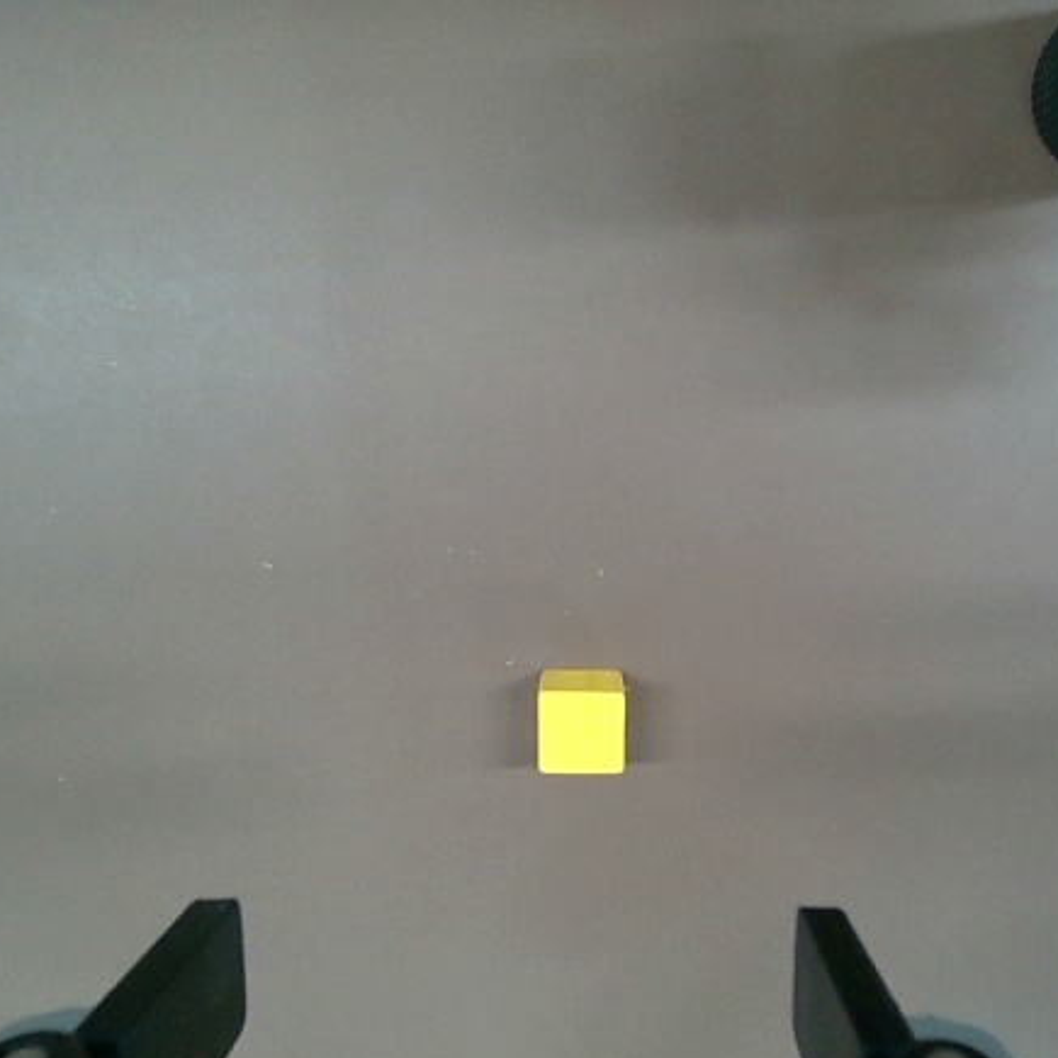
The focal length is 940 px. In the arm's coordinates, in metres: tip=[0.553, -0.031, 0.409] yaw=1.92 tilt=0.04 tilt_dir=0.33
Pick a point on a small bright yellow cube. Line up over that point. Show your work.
Small bright yellow cube: pixel (580, 704)
Spot straight below the gripper: (565, 582)
Offset right in the image ≈ 0.008 m
Offset up in the image ≈ -0.063 m
Image right, in the arm's axes = (cos(yaw), sin(yaw)) = (cos(1.92), sin(1.92)) = (-0.342, 0.940)
Image up, in the arm's axes = (-sin(yaw), cos(yaw)) = (-0.940, -0.342)
Move = offset right · image right + offset up · image up = 0.008 · (-0.342, 0.940) + (-0.063) · (-0.940, -0.342) = (0.056, 0.029) m
Target = tip + move = (0.553, -0.031) + (0.056, 0.029) = (0.609, -0.002) m
Distance to move = √(0.056² + 0.029²) = 0.063 m
Lined up to begin with (within 0.02 m)? 0.063 ≥ 0.02, so no
